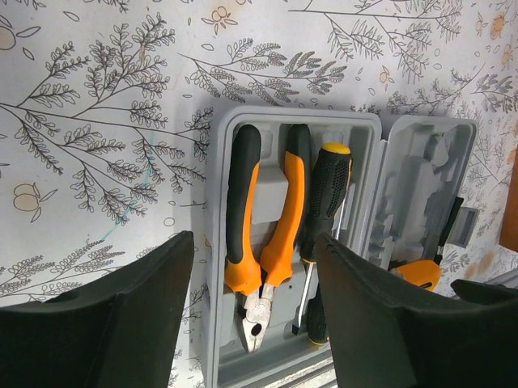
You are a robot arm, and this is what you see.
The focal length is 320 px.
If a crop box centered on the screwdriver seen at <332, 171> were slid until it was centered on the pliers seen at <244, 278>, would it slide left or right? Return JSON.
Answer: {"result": "left"}
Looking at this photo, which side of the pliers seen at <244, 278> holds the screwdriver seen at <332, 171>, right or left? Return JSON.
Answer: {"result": "right"}
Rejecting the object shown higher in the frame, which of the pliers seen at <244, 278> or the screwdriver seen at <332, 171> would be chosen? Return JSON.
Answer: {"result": "the pliers"}
